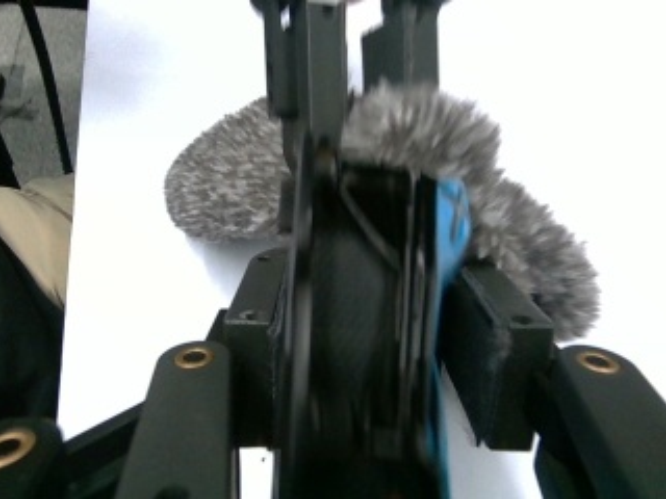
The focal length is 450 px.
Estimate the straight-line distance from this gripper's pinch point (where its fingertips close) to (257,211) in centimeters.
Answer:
6.4

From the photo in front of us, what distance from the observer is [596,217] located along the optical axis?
23.1cm

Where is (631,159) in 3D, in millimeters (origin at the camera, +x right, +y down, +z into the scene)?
(166, -51, 254)

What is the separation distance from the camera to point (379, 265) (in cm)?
8.2

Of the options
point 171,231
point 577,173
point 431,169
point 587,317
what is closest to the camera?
point 431,169

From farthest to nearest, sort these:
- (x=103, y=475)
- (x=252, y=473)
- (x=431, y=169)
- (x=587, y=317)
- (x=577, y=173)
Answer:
(x=577, y=173), (x=252, y=473), (x=587, y=317), (x=431, y=169), (x=103, y=475)

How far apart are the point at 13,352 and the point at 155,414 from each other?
25.3cm

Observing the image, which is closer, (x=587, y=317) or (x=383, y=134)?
(x=383, y=134)

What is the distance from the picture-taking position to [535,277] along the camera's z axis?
107mm

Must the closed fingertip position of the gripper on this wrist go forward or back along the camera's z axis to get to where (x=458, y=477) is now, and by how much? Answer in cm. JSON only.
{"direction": "forward", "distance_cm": 5.1}

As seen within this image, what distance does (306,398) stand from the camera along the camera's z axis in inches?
2.96

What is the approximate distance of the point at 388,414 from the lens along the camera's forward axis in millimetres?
77

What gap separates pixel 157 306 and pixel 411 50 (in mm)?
153

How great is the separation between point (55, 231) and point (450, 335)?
0.312 m

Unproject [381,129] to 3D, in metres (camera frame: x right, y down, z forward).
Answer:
(0.009, -0.022, 0.083)

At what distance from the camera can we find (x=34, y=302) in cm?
28.4

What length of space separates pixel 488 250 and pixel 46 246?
1.024 ft

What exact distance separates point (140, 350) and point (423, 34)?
0.157 metres

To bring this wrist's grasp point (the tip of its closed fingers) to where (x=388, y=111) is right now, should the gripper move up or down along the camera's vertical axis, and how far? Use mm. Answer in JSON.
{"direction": "up", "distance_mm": 32}

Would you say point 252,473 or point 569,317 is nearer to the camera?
point 569,317

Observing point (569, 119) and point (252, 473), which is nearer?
point (252, 473)

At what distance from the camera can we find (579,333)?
0.111 meters

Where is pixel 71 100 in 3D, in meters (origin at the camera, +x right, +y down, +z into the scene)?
(-0.692, -0.395, 1.174)

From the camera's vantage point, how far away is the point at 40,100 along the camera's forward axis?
3.874 feet

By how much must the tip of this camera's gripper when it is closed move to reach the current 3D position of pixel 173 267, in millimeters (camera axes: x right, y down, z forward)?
(-78, 1, 89)

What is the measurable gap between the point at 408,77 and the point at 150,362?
0.150 m

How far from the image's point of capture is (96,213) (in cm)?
21.5
